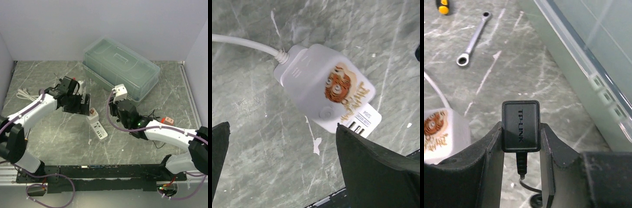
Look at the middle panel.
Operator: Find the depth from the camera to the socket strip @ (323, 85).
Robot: roughly 0.145 m
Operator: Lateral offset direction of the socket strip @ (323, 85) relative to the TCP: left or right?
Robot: right
